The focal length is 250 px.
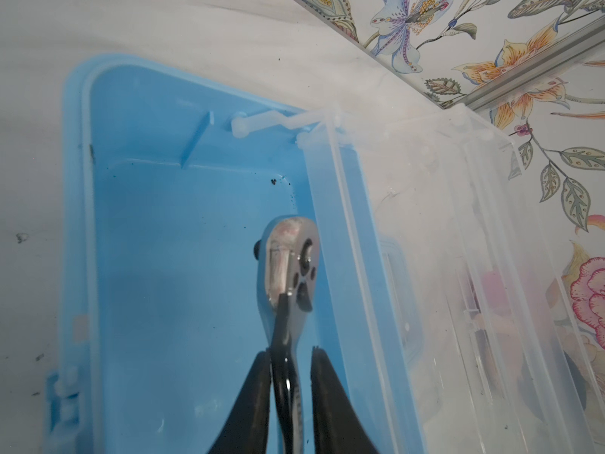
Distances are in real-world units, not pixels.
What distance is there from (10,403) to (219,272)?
0.336 feet

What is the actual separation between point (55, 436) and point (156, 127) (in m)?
0.120

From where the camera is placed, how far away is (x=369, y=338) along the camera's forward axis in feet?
0.358

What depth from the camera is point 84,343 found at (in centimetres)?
7.1

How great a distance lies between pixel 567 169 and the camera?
1.569 feet

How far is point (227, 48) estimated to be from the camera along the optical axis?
0.725ft

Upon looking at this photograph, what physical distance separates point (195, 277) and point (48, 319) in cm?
6.8

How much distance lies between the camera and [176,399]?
0.452 feet

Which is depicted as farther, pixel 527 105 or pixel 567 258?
pixel 527 105

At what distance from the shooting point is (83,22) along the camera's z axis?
0.500ft

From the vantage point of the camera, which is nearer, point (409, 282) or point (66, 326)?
point (66, 326)

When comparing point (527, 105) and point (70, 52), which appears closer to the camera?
point (70, 52)

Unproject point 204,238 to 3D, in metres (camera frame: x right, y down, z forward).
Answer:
(-0.066, 0.007, 0.167)

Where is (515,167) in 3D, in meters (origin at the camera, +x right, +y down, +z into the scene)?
(0.427, -0.113, 0.526)

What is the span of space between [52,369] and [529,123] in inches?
29.23

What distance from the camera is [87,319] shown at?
73 mm

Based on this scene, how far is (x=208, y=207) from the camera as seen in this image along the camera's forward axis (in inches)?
6.83

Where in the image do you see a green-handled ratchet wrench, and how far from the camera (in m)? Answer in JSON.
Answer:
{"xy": [289, 259], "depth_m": 0.092}
